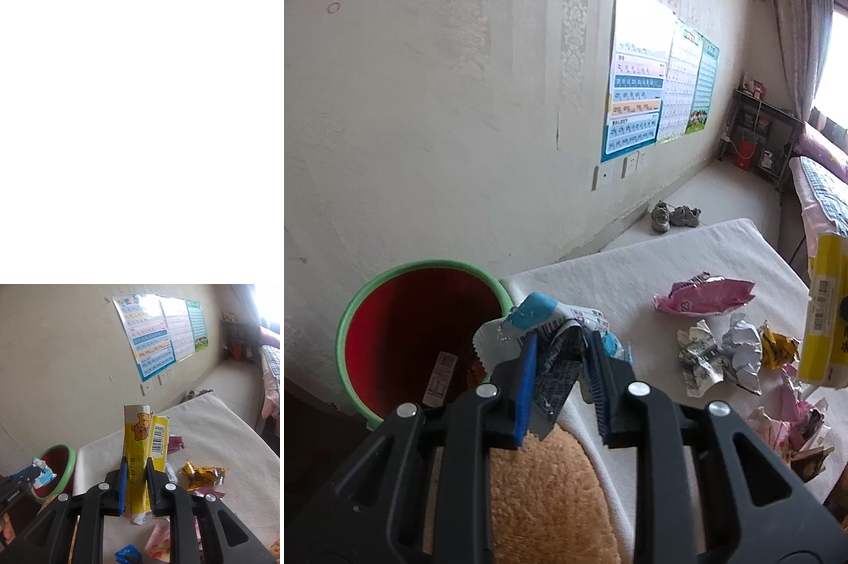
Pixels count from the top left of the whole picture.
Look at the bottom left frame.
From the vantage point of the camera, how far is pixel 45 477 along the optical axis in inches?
7.16

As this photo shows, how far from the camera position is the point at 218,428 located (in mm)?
341

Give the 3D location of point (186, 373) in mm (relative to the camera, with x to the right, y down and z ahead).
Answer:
(440, -474, 1128)

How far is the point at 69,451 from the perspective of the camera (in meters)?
0.40

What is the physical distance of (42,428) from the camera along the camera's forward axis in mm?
505

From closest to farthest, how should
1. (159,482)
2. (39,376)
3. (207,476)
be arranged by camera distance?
1. (159,482)
2. (207,476)
3. (39,376)

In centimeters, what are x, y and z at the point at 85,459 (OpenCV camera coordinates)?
(-17.8, 11.6, 39.9)

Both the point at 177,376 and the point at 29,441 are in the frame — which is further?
the point at 177,376

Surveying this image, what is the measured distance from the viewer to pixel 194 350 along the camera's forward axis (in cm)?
110.4

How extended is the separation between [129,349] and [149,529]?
2.610 ft

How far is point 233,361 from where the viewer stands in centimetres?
166.8

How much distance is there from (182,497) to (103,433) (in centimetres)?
74.4

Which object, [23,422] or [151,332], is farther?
[151,332]

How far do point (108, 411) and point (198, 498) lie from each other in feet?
2.34

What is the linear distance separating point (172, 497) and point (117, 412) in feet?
2.42

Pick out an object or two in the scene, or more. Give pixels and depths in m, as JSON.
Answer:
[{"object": "crushed yellow medicine box", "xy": [140, 456], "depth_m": 0.107}, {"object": "yellow candy wrapper", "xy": [202, 473], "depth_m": 0.236}]

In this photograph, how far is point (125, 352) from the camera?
26.05 inches

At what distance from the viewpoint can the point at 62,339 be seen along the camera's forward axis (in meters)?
0.42
